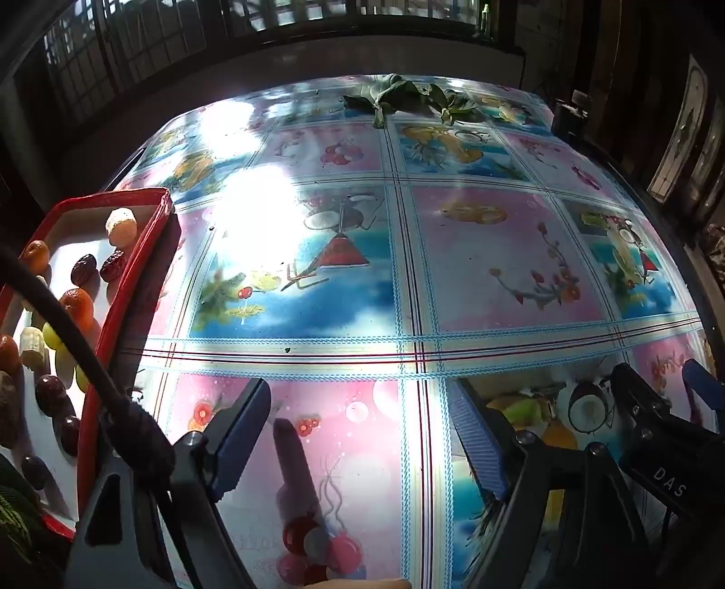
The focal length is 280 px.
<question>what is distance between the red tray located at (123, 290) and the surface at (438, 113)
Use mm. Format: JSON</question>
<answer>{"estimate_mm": 410}</answer>
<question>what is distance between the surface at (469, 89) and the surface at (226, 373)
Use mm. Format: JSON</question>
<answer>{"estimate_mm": 533}</answer>
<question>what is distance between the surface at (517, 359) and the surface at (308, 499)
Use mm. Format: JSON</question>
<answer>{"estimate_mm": 124}</answer>
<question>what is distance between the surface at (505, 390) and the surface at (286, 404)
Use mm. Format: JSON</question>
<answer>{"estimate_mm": 108}</answer>
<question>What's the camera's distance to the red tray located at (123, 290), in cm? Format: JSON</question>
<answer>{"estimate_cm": 14.1}</answer>
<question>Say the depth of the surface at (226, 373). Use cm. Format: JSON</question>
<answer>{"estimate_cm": 13.6}</answer>
